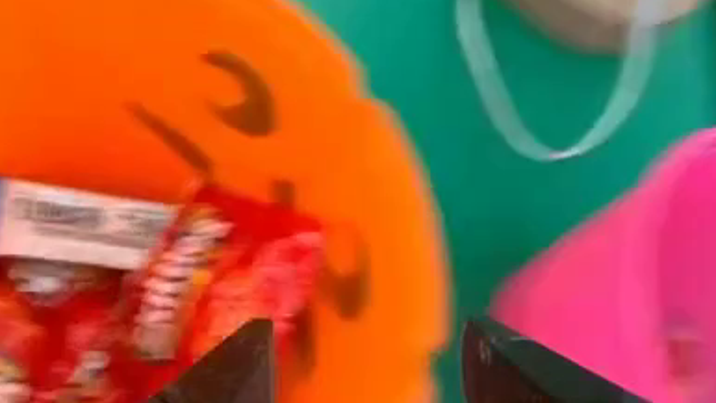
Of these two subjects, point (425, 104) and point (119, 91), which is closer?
point (119, 91)

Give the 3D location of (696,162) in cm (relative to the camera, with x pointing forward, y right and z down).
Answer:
(22.7, 12.1, -1.3)

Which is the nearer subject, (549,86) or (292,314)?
(292,314)

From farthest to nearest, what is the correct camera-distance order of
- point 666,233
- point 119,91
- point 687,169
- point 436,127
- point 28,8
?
point 436,127
point 666,233
point 687,169
point 119,91
point 28,8

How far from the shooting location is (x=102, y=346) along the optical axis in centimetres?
19.8

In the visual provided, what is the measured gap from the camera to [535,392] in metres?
0.077

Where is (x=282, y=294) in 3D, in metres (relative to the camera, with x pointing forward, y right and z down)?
(0.185, -0.024, 0.029)

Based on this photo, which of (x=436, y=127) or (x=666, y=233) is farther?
(x=436, y=127)

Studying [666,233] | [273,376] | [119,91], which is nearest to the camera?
[273,376]

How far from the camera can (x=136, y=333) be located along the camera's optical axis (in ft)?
0.637

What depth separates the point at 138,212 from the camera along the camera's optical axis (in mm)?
211

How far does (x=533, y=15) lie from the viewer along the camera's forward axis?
0.376 meters

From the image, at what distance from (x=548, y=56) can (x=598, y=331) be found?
20.0cm

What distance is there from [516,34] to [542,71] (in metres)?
0.027

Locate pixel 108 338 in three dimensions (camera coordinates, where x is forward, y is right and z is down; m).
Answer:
(0.199, -0.087, 0.047)

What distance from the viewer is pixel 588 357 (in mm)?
234

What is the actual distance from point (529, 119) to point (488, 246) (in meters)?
0.084

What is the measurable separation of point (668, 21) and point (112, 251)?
1.096 feet

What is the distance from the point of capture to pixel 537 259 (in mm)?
319

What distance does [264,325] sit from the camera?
0.099 meters

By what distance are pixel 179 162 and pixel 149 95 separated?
0.028 m

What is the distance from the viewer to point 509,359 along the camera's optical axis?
0.281 ft
